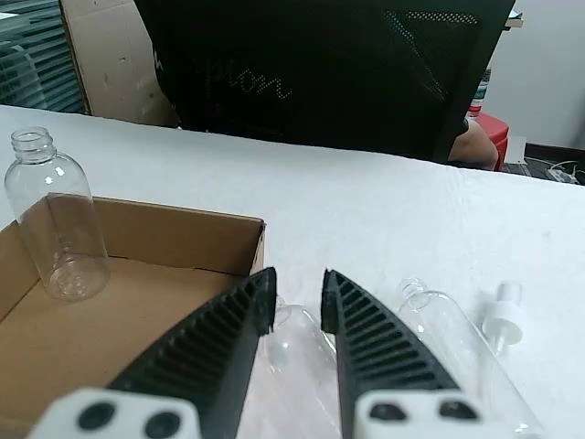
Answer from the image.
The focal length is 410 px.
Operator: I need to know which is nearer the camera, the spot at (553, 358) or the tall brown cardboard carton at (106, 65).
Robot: the spot at (553, 358)
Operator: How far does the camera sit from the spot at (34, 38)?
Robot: about 101.9 centimeters
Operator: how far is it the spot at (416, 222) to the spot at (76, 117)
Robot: about 40.5 centimeters
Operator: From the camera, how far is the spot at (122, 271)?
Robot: about 29.0 centimeters
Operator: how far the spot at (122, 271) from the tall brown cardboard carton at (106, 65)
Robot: about 120.3 centimeters
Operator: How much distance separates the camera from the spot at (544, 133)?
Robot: about 235.1 centimeters
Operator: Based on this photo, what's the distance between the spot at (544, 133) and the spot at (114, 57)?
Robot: about 223.2 centimeters
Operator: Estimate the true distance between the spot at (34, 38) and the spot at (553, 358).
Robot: about 123.9 centimeters
